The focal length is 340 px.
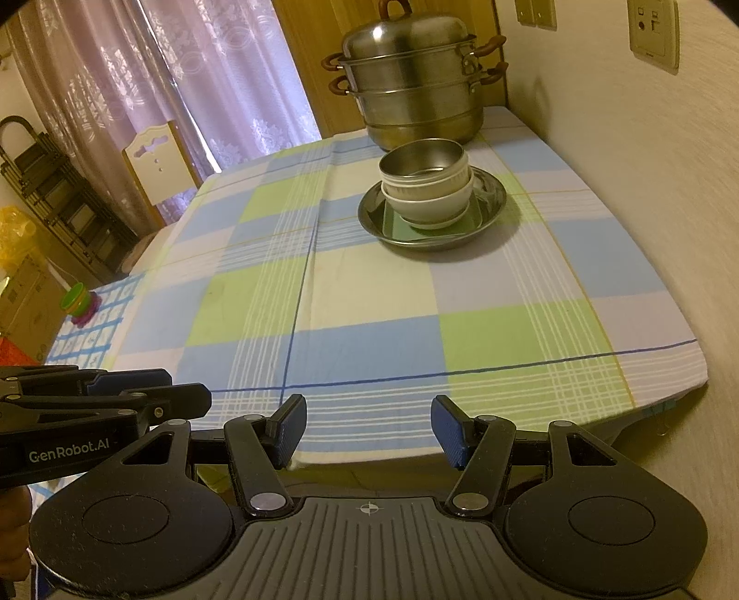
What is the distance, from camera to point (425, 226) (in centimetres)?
44.6

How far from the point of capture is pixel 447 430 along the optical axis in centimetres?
11.0

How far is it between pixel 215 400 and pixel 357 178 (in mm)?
478

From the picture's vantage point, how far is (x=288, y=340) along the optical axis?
411 mm

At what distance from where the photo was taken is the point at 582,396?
10.61 inches

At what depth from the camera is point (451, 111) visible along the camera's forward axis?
547mm

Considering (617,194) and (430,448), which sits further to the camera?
(617,194)

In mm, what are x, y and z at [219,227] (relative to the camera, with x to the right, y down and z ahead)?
(-309, -193, 658)

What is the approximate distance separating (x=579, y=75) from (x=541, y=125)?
0.760 feet

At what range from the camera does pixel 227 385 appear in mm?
389

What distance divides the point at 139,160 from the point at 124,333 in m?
1.385

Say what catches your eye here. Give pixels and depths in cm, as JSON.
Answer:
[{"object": "round steel plate", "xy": [369, 210], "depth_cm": 49.5}, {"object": "steamer pot", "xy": [411, 83], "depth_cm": 50.8}]

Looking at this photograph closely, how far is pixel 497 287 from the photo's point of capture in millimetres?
378

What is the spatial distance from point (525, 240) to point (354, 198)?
0.306 meters

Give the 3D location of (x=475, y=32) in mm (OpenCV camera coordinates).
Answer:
(258, -695, 585)

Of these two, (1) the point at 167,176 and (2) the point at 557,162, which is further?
(1) the point at 167,176

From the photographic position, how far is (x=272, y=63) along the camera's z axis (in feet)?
4.293

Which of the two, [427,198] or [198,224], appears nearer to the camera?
[427,198]
